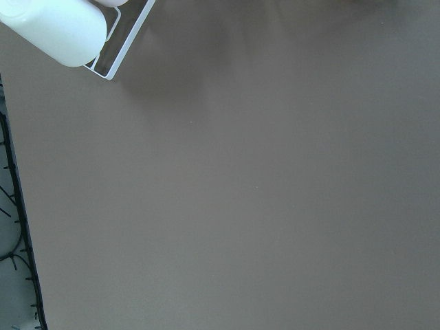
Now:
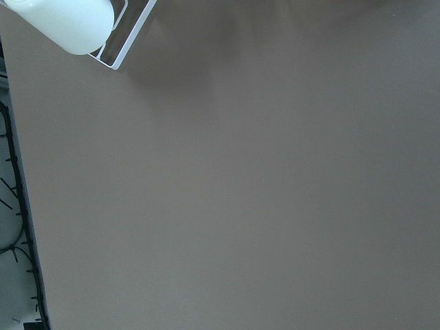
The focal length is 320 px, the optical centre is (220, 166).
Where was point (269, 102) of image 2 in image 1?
[261, 110]
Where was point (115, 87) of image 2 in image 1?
[109, 97]
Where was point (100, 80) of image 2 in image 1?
[95, 90]
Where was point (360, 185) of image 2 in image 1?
[352, 191]
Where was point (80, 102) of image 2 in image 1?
[75, 112]
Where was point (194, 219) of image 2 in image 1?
[189, 226]
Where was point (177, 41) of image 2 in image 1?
[169, 51]
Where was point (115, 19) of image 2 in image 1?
[109, 30]
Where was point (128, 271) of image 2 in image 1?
[125, 278]
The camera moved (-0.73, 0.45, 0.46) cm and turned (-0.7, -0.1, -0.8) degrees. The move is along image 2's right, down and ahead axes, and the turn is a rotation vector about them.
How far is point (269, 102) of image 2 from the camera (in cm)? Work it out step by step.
Match in image 1: (261, 110)
Lens distortion: small
With the camera's turn undone = (261, 110) rotated by (0.7, 0.1, 0.8) degrees = (262, 107)
Parallax in x = 262 - 269 = -7 px, too small to triangulate
Estimated depth ≈ 39.7 cm
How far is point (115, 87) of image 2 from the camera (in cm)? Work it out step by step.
Match in image 1: (109, 97)
Lens distortion: small
With the camera's turn undone = (109, 97) rotated by (0.7, 0.1, 0.8) degrees = (110, 91)
Parallax in x = 110 - 115 = -5 px, too small to triangulate
Estimated depth ≈ 43.1 cm
